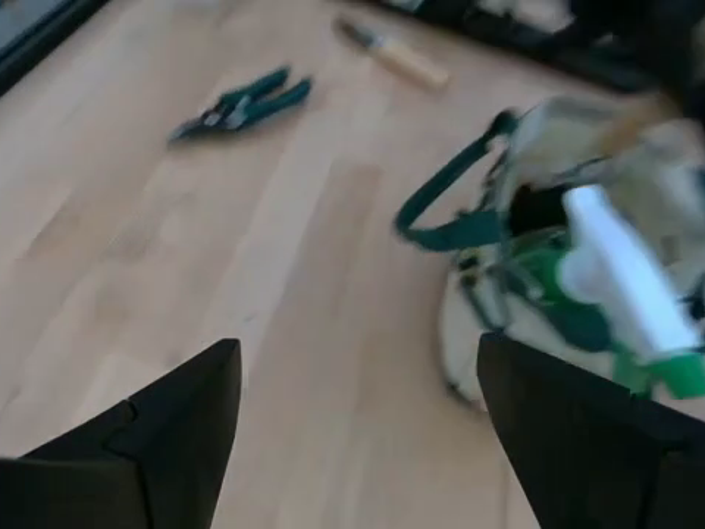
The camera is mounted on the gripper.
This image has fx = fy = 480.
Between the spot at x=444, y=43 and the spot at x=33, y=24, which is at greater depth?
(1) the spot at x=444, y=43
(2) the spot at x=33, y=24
1
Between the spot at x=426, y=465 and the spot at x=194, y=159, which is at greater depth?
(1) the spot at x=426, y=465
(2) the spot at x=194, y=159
2
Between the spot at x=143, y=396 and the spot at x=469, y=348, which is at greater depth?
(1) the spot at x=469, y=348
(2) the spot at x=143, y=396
1
